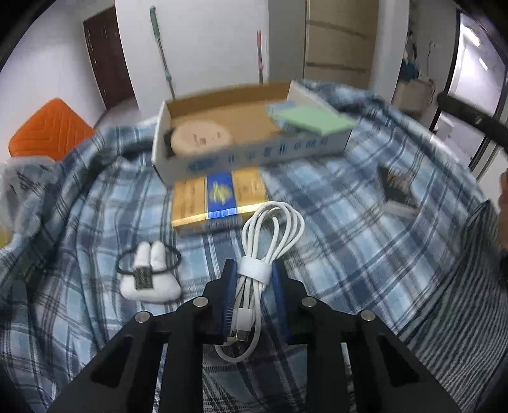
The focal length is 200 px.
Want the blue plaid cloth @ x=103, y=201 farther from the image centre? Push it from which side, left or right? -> Right
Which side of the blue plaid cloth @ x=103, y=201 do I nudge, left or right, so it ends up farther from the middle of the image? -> Right
